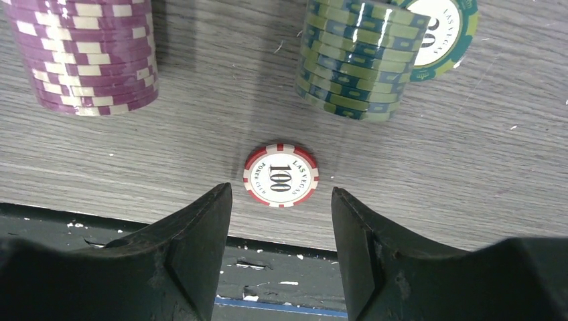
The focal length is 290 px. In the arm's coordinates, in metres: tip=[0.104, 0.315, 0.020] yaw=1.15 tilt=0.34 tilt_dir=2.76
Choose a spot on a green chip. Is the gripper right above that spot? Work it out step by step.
Green chip: pixel (452, 27)
Where the gripper would land: (280, 187)
Gap right in the picture ≈ 0.069 m
Gap up in the picture ≈ 0.079 m
Picture right, in the arm's axes = (cos(yaw), sin(yaw)) = (cos(1.15), sin(1.15)) = (0.408, 0.913)
Picture up, in the arm's axes = (-sin(yaw), cos(yaw)) = (-0.913, 0.408)
Move = gap right × picture right + gap up × picture up = 0.069 × (0.408, 0.913) + 0.079 × (-0.913, 0.408) = (-0.044, 0.095) m
New position = tip + move = (0.104, 0.315) + (-0.044, 0.095) = (0.060, 0.410) m
Length of the move = √((-0.044)² + 0.095²) = 0.105 m
Lined up (within 0.02 m)? 0.105 ≥ 0.02, so no
